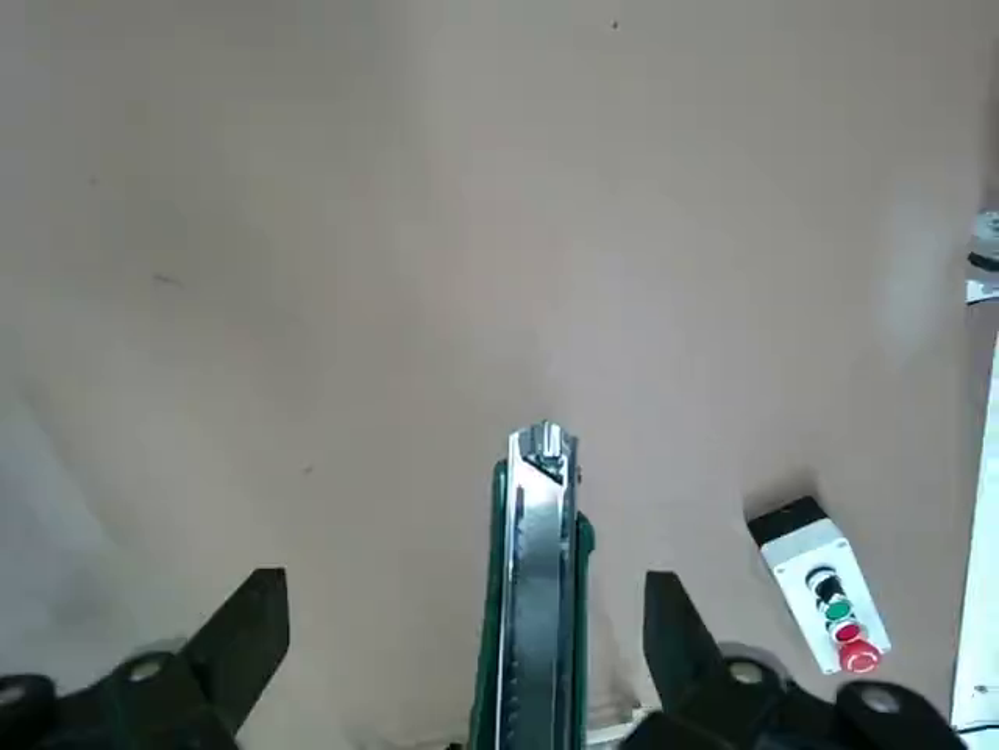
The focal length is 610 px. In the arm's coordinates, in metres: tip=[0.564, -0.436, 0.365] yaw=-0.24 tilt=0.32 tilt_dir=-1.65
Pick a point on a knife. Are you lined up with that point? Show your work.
Knife: pixel (539, 561)
Where the gripper would land: (475, 255)
Offset right in the picture ≈ 0.021 m
Offset up in the picture ≈ -0.018 m
Picture right, in the arm's axes = (cos(yaw), sin(yaw)) = (cos(-0.24), sin(-0.24)) = (0.971, -0.238)
Picture up, in the arm's axes = (-sin(yaw), cos(yaw)) = (0.238, 0.971)
Move = offset right · picture right + offset up · picture up = 0.021 · (0.971, -0.238) + (-0.018) · (0.238, 0.971) = (0.016, -0.022) m
New position = tip + move = (0.564, -0.436) + (0.016, -0.022) = (0.580, -0.458) m
Distance to move = √(0.016² + (-0.022)²) = 0.027 m
Lined up (within 0.02 m)? 0.027 ≥ 0.02, so no
